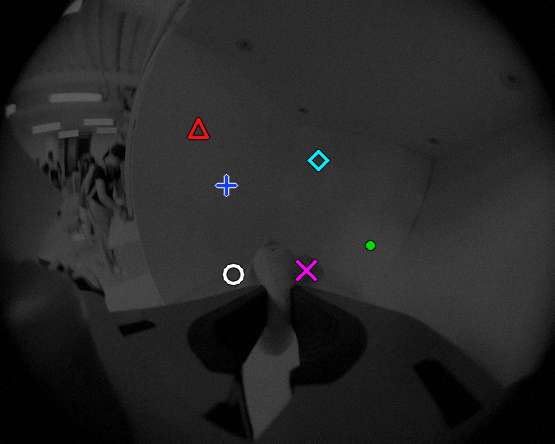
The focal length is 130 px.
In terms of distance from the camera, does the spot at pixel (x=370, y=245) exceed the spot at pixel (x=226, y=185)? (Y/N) Y.
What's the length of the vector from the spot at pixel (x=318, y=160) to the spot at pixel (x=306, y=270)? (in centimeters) 19.6 centimeters.
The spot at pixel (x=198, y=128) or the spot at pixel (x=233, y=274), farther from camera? The spot at pixel (x=233, y=274).
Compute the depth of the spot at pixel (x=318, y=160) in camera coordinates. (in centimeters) 22.3 centimeters.
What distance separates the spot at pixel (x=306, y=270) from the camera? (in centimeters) 11.4 centimeters.
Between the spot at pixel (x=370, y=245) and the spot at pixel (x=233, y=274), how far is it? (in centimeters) 25.3 centimeters.
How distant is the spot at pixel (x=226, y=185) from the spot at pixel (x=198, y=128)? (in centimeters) 7.5 centimeters.
